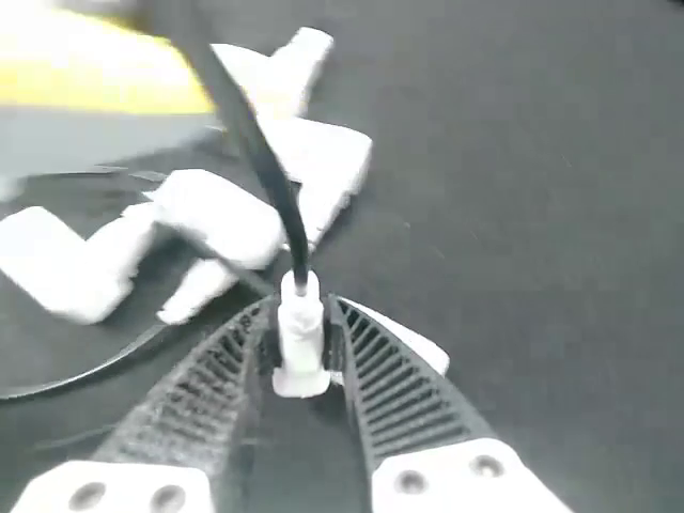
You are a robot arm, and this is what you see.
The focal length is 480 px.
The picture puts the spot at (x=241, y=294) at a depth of 22.2 centimeters.
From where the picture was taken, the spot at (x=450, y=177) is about 26.4 centimeters away.
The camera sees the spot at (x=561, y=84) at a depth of 30.5 centimeters.
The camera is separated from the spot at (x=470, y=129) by 28.1 centimeters.
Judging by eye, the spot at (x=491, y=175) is 26.7 centimeters from the camera.
